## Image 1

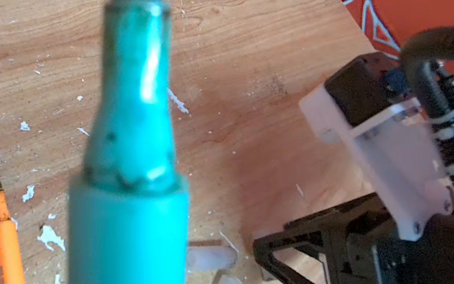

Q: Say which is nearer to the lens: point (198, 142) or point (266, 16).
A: point (198, 142)
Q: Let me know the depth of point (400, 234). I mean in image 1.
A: roughly 9.4 inches
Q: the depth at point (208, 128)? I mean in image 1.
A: roughly 13.9 inches
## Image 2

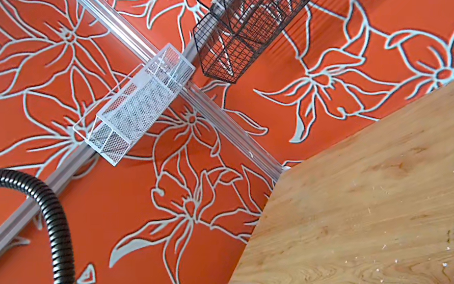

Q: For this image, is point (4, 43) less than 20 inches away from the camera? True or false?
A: false
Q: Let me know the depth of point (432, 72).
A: roughly 23.8 inches
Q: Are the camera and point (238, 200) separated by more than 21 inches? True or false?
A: true
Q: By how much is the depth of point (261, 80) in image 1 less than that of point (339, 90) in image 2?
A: 11.9 inches
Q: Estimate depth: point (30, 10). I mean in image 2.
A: roughly 33.1 inches
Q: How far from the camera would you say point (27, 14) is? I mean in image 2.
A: roughly 32.7 inches
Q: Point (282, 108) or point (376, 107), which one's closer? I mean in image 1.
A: point (376, 107)
